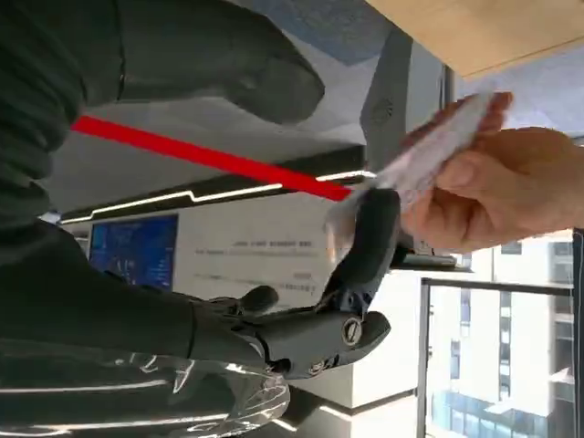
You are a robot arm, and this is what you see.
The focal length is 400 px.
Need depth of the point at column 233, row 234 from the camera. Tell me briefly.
Estimated at 14.6 ft.
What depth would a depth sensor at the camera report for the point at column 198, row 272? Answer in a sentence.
I'd estimate 15.9 ft.
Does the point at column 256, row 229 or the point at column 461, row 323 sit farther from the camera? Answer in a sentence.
I'd go with the point at column 256, row 229.
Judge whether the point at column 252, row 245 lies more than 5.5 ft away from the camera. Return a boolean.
true
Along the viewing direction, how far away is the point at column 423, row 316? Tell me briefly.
11.3 ft.
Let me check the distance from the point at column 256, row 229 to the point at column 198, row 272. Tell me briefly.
Approximately 3.8 ft.
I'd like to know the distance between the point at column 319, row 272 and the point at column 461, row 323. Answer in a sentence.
My estimate is 4.2 ft.
